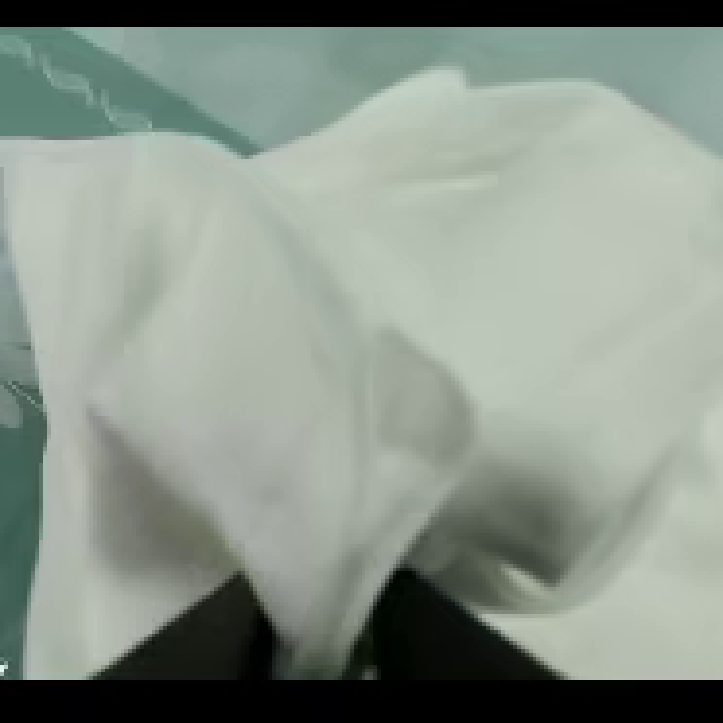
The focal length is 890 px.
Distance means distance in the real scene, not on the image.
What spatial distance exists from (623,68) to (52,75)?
21.6 centimetres

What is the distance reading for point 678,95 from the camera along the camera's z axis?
31.6 cm

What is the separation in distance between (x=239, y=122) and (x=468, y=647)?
259mm

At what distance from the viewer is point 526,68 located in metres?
0.331

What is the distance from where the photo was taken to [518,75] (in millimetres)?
330

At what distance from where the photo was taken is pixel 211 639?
0.141 metres

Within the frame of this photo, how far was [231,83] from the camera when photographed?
35.3 centimetres

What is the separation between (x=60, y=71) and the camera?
35.4 cm

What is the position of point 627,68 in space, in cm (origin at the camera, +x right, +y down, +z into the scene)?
(9.2, -10.2, 32.2)

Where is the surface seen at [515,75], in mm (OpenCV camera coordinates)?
(55, -103, 331)

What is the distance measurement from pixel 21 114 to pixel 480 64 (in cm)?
17.7

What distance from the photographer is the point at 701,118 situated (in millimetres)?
313

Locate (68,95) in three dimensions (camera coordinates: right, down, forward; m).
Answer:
(-0.116, -0.105, 0.352)

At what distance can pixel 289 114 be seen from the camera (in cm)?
34.6

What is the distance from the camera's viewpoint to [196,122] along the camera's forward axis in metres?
0.350
